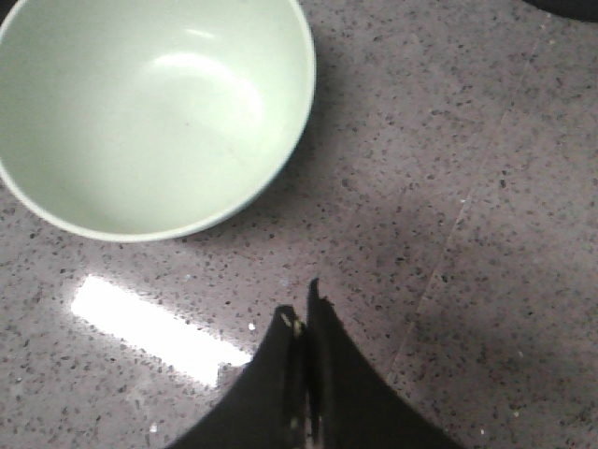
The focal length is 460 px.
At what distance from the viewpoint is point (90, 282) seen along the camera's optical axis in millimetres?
222

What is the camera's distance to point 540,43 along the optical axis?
243 millimetres

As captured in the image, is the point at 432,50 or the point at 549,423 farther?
the point at 432,50

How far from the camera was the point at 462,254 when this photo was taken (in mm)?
219

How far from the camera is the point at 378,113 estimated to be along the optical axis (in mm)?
237

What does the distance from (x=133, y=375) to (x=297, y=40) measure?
165 mm

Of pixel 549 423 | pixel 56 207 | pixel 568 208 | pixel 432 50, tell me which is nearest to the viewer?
pixel 56 207

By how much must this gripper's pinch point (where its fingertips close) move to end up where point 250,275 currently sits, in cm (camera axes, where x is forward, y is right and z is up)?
(10.4, -2.5, 0.2)

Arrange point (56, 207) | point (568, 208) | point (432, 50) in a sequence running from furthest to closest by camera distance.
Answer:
point (432, 50) > point (568, 208) > point (56, 207)

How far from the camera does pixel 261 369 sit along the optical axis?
8.3 centimetres

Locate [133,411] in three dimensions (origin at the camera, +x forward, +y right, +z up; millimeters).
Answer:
(208, -73, -88)

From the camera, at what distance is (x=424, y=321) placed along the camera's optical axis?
0.213m

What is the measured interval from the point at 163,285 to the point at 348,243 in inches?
3.60

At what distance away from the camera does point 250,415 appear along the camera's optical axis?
69 mm

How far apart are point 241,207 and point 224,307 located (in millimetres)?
65

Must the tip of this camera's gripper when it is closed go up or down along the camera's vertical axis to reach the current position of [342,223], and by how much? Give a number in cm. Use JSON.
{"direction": "up", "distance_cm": 2.7}

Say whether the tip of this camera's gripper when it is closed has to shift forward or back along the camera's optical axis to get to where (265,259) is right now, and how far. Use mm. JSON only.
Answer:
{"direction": "forward", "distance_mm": 105}

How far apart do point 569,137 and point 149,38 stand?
21.4 centimetres

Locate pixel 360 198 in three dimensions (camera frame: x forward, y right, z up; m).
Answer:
(0.227, 0.032, 0.007)

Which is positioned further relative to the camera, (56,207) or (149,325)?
(149,325)

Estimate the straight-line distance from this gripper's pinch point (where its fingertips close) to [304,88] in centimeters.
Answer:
10.6

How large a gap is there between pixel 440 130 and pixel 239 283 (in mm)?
126

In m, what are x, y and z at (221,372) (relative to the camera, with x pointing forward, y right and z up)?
(0.211, -0.034, -0.072)

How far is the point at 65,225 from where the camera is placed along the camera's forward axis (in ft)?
0.563

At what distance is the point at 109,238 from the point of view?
0.169 metres

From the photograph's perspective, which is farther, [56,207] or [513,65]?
[513,65]

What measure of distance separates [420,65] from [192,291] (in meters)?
0.163
